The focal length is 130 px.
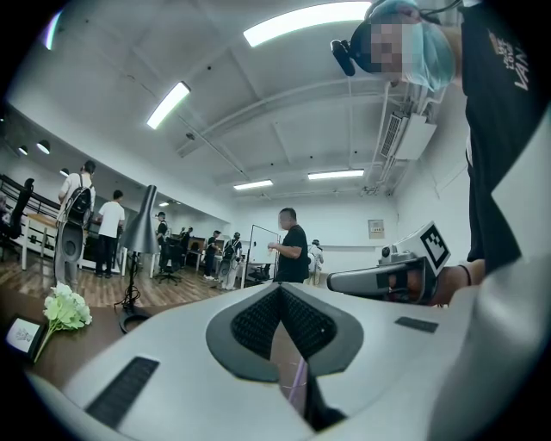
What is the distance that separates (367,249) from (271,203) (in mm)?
3441

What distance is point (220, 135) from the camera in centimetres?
254.0

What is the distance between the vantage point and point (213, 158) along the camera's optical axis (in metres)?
3.434

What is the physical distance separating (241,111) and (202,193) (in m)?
3.033

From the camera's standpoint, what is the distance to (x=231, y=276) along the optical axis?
3060mm

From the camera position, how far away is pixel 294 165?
10.932ft

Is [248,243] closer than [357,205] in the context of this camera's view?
No

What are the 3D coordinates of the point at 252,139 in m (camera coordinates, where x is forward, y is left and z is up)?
(2.769, 0.566, 1.900)

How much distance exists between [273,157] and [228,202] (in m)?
2.876

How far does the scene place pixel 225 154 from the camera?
3284 millimetres

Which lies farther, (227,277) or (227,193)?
(227,193)

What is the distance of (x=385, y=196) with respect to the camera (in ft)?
10.790

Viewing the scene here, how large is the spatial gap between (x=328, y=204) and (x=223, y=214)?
3.889 metres

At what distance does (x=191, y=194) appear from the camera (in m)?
3.696

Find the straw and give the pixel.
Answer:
(299, 371)

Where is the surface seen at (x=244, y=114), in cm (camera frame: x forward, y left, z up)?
(215.8, 63.6, 211.7)

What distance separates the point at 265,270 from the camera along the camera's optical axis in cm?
363.6

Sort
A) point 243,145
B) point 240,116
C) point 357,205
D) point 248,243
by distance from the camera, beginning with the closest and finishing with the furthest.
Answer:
point 240,116, point 243,145, point 357,205, point 248,243
